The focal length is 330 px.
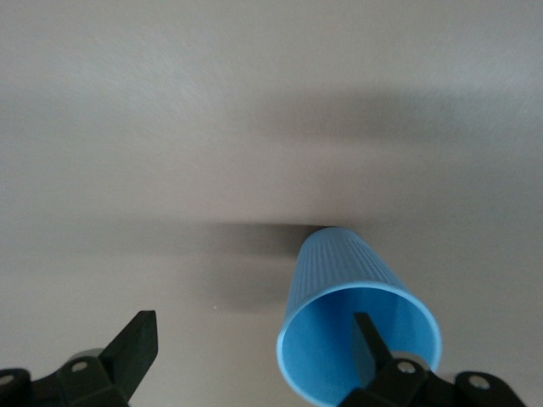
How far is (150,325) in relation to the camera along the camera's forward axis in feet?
0.473

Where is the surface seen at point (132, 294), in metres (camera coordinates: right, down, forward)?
(-0.121, 0.075, 0.279)

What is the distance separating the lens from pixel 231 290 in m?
0.276

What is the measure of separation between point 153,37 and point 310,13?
4.09 inches

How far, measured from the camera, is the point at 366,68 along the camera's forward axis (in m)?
0.220

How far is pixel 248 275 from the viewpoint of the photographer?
27.1 centimetres

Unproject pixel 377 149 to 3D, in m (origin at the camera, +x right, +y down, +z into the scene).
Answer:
(0.074, -0.042, 0.237)

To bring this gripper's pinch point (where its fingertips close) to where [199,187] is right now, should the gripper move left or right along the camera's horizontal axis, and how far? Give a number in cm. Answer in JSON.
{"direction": "left", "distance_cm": 4.6}

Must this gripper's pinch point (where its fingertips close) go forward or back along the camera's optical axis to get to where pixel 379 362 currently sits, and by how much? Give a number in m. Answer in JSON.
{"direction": "back", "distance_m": 0.051}

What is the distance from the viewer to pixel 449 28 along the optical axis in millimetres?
211

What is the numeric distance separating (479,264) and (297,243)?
14.9 centimetres

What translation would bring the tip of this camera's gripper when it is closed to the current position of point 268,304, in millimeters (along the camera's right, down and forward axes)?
(6, 21, 115)

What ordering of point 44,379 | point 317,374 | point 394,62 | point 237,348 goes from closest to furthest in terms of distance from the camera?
point 44,379 < point 317,374 < point 394,62 < point 237,348

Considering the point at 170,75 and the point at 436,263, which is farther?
the point at 436,263

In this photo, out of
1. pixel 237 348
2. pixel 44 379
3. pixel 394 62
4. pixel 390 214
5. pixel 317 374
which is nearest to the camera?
pixel 44 379

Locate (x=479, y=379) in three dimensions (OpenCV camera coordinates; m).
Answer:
(0.060, 0.050, 0.095)

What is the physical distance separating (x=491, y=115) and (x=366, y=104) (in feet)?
0.289

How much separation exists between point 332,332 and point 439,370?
0.145 meters

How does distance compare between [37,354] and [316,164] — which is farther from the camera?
[37,354]

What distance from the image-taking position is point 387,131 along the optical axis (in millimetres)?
233

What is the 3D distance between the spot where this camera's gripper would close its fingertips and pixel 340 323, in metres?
0.097

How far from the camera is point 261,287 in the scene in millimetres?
274

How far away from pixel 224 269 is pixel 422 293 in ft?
0.547

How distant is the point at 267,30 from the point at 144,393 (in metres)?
0.334

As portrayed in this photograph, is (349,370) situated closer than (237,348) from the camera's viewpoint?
Yes

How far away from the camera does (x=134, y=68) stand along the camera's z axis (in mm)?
223

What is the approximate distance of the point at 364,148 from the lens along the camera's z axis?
9.32 inches
